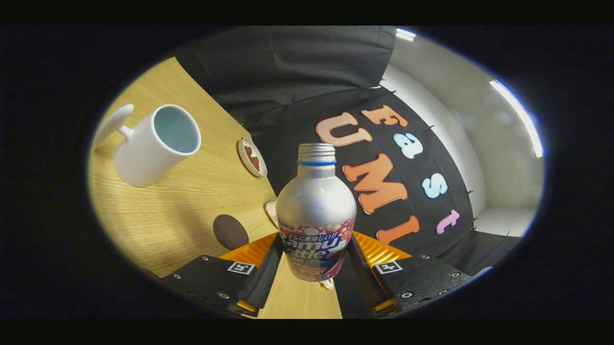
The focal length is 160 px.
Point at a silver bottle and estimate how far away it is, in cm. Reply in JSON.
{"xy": [316, 202], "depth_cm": 10.0}
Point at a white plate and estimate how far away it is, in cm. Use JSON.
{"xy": [242, 145], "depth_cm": 45.6}
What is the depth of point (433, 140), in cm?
76.2
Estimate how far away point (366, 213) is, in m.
0.742
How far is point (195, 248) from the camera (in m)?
0.137
